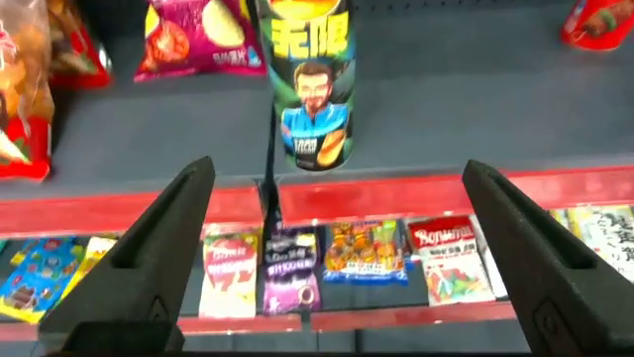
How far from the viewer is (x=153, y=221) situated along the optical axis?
0.093 m

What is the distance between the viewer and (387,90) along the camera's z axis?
360mm

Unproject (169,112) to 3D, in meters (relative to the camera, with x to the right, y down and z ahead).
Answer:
(-0.162, -0.079, 0.360)

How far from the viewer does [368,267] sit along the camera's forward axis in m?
0.620

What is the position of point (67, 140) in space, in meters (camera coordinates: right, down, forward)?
(-0.265, -0.046, 0.344)

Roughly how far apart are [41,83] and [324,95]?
31.8 centimetres

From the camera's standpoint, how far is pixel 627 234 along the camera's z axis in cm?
67.7

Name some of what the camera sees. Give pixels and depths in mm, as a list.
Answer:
- green can (312, 89): 219 mm

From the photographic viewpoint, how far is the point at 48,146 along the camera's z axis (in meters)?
0.331

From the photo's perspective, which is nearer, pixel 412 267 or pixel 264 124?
pixel 264 124

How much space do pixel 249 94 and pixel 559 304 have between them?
0.348m

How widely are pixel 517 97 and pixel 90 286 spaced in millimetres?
394

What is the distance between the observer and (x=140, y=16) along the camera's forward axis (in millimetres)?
443

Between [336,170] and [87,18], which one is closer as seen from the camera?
[336,170]

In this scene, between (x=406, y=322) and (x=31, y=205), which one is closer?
(x=31, y=205)

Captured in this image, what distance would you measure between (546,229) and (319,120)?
17.2 cm

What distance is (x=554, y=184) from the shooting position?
283mm

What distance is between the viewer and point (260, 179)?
28.8 cm
